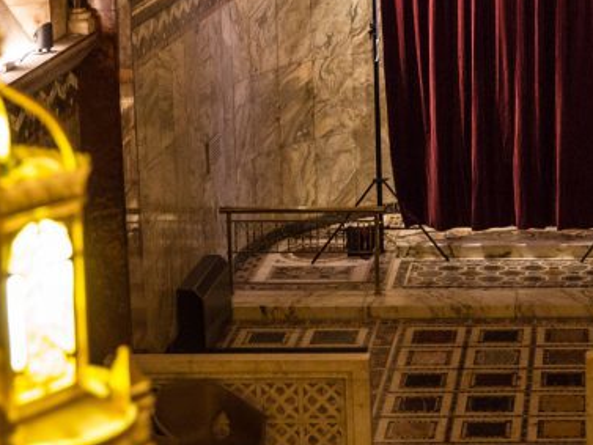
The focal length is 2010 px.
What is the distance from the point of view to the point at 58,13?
12.0 m

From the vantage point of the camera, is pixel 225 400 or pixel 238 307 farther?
pixel 238 307

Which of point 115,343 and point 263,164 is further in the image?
point 263,164

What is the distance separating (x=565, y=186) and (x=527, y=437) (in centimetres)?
402

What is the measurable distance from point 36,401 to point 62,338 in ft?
0.44

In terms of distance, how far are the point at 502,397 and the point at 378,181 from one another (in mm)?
3003

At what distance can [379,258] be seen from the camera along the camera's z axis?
48.4 feet

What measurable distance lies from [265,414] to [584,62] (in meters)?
5.10

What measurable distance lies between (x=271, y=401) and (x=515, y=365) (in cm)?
229

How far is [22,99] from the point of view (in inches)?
155

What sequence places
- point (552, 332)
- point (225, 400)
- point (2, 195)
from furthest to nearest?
point (552, 332) > point (225, 400) > point (2, 195)

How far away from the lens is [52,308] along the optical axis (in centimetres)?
390

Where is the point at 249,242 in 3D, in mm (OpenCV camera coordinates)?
(-358, 155, 15513)

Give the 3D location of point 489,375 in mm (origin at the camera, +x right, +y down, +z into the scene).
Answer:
(1266, 1000, 13186)

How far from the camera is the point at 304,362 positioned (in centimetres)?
1158

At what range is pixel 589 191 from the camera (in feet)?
51.6

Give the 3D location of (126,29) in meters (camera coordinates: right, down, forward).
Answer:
(-1.01, -1.16, 12.13)

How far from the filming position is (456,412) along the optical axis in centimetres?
1254

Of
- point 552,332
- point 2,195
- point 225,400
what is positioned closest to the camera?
point 2,195

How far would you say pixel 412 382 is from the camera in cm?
1310

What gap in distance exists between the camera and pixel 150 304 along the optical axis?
12.8 m

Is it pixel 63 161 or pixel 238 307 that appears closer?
pixel 63 161

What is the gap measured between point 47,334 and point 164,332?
9.63m
